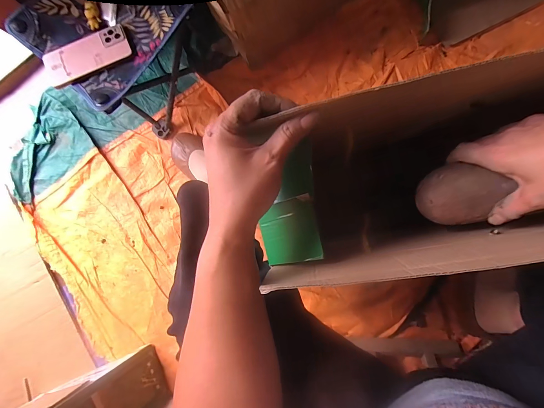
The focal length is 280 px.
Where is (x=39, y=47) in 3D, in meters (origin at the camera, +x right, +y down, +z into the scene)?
(-0.444, -0.299, 0.537)

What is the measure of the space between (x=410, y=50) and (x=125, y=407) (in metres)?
0.95

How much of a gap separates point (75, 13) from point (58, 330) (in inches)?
29.22

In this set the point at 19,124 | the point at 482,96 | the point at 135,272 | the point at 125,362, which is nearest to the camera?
the point at 482,96

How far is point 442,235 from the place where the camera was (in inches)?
12.58

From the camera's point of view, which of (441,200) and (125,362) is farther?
(125,362)

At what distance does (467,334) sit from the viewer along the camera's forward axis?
0.61 metres

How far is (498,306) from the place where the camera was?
489mm

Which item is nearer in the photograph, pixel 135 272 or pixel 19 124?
pixel 135 272

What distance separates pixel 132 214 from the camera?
72.8 centimetres

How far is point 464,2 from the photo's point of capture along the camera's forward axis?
0.62 metres

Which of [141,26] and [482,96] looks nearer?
[482,96]

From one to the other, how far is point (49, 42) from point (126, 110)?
222mm

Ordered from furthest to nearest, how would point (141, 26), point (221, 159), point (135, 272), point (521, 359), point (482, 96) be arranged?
point (135, 272) > point (141, 26) > point (521, 359) > point (482, 96) > point (221, 159)

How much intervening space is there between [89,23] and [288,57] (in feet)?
1.35

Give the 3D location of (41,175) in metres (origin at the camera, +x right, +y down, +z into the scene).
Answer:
(-0.637, -0.078, 0.776)

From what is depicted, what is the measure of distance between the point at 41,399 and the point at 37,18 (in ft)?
2.52

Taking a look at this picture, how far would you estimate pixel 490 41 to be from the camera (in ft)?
2.03

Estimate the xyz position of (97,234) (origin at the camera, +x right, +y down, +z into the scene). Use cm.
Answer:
(-45.7, 7.9, 73.5)

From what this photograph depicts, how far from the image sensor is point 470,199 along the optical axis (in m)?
0.29

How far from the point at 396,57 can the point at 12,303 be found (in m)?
1.11

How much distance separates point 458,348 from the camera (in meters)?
0.58

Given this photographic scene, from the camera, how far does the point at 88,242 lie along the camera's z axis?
2.412ft
